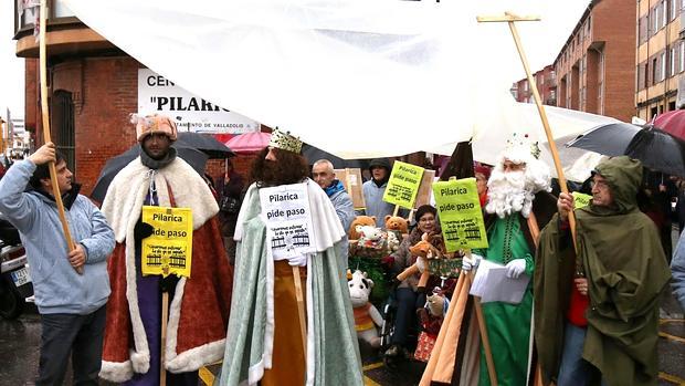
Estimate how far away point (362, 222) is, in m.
7.467
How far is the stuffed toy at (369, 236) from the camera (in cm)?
718.8
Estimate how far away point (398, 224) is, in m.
7.543
